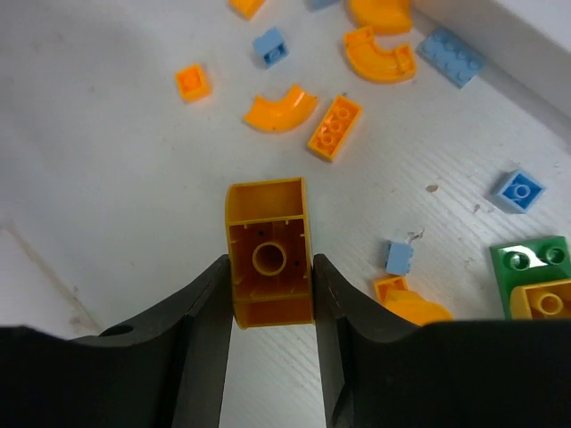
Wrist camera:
| closest between the loose bricks at pixel (281,107) and the orange brick at pixel (268,254) | The orange brick |
| the orange brick at pixel (268,254) span across | 3.1 cm |
| the orange brick at pixel (268,254) major axis length | 5.7 cm |
| the table at pixel (108,178) camera depth | 22.5 cm |
